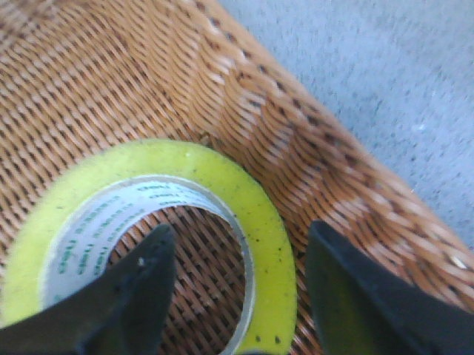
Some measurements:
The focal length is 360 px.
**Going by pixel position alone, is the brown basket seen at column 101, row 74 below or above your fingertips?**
Above.

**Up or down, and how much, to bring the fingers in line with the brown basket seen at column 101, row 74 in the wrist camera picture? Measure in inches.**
Up by 1.7 inches.

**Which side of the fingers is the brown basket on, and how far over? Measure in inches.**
Left by 3.2 inches.

